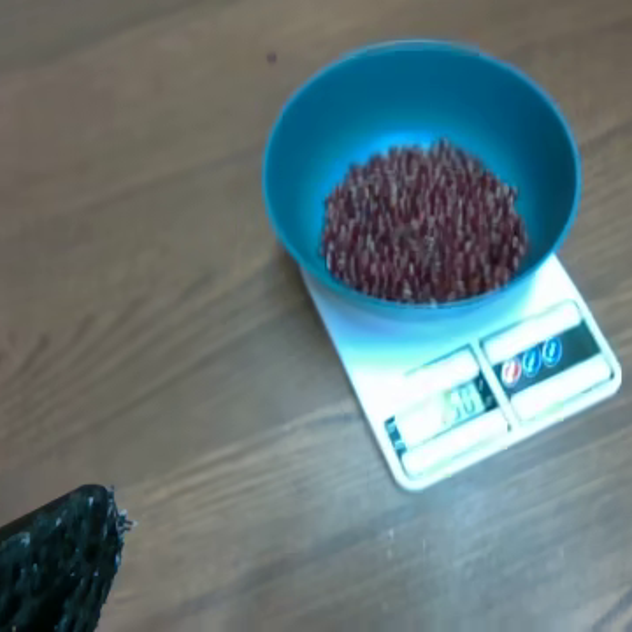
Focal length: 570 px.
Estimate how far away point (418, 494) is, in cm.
33.7
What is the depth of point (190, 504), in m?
0.34
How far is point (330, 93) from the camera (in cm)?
33.2
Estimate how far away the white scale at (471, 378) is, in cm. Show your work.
Physical size ≈ 15.4 cm
Edges: (352, 386), (573, 282)
Size in the image = √((573 - 352)² + (386 - 282)²) = 244 px
Depth = focal length · physical size / size in the image = 570 · 15.4 / 244 = 36.0 cm
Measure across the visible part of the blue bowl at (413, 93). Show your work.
Physical size ≈ 16.8 cm
Edges: (264, 177), (580, 177)
Size in the image = 580 - 264 = 316 px
